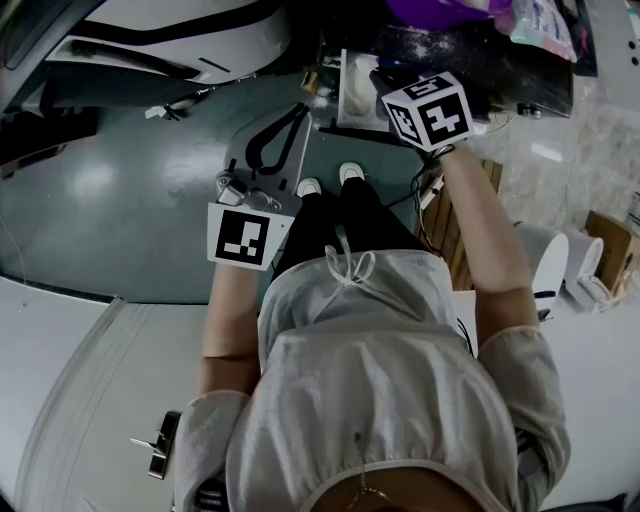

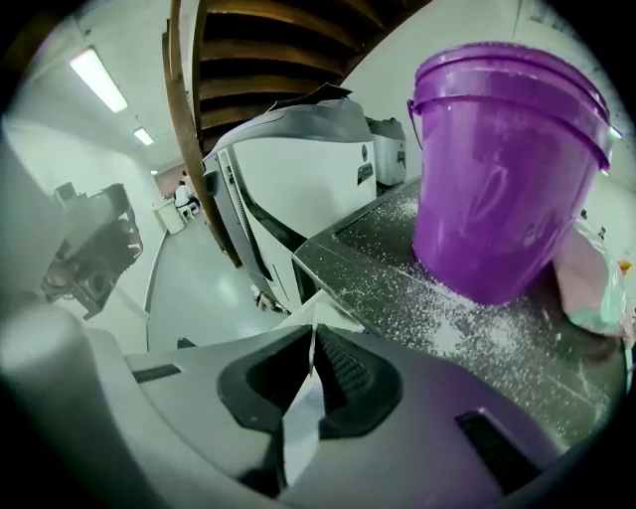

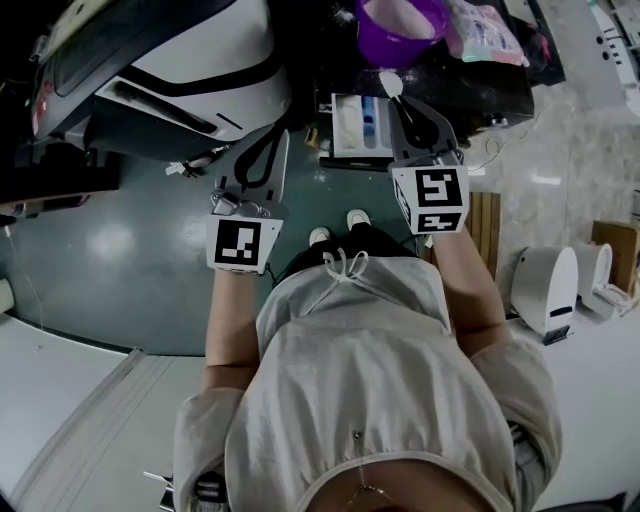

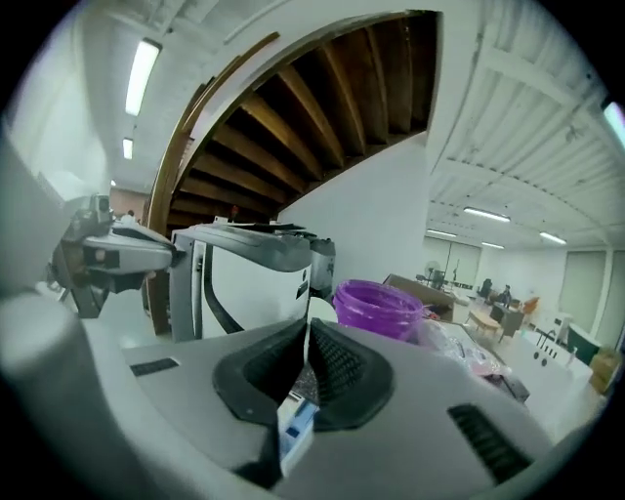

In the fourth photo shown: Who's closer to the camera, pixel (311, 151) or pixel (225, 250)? Pixel (225, 250).
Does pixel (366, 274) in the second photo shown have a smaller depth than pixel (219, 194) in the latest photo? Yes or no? Yes.
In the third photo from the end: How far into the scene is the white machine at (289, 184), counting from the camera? 34.7 cm.
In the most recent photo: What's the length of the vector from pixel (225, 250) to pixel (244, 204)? 127.1 cm.
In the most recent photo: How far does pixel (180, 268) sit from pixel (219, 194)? 100.0 cm.
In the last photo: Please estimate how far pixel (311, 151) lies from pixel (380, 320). 148.0 cm.
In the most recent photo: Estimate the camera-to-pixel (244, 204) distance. 151.6 cm.
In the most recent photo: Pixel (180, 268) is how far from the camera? 49.7 cm.
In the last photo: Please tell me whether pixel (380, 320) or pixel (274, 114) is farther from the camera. Pixel (274, 114).
